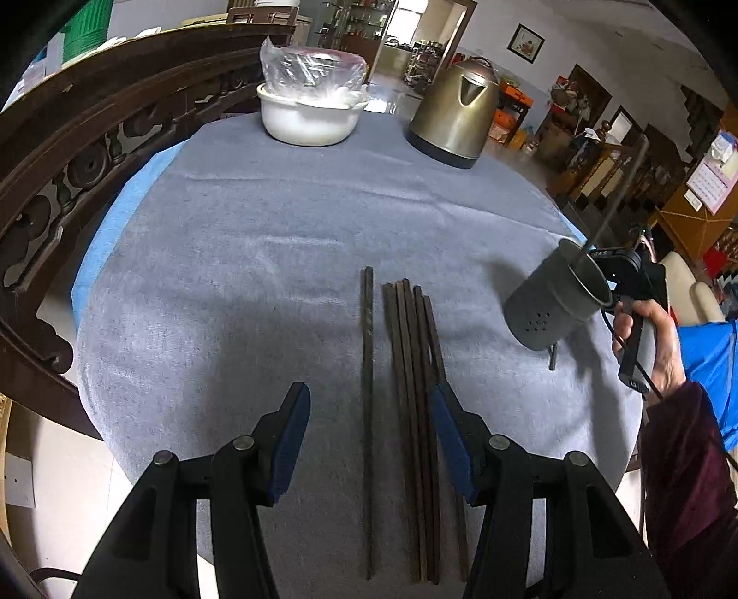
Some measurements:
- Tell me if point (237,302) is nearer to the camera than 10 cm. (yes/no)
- No
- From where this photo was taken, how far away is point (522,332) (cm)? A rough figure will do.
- Around 24 cm.
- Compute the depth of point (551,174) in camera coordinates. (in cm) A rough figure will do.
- Around 312 cm.
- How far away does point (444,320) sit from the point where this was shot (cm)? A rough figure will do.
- Around 23 cm.
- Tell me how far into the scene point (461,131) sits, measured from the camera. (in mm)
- That's 400 mm.
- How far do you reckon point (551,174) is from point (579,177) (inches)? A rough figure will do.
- Somewhere around 48 in.
